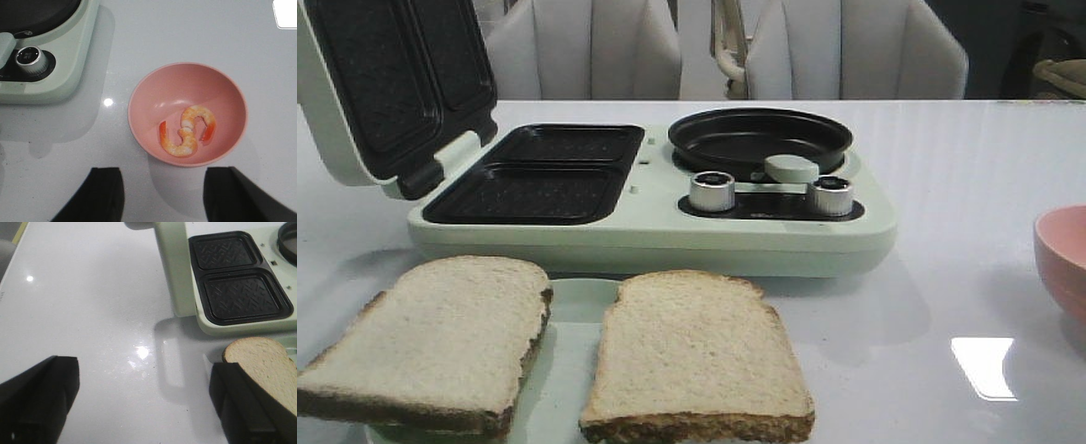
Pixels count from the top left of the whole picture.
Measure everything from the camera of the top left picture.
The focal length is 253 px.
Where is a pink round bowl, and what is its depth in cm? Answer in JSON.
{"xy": [148, 87], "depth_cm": 30.6}
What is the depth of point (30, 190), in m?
0.31
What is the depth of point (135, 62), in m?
0.40
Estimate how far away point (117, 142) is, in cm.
33.5
